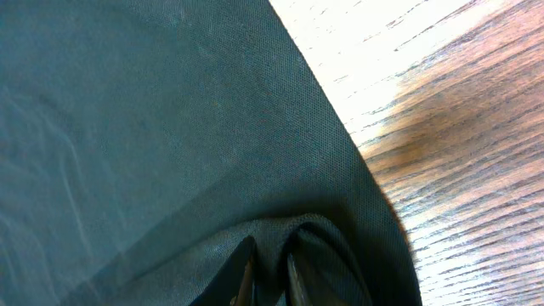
Compared with the fingertips, the cloth at (178, 150) sits off to the side by 51 millimetres left.
Measured along the approach axis, the fingertips are short of the cloth at (178, 150) by 69 millimetres.
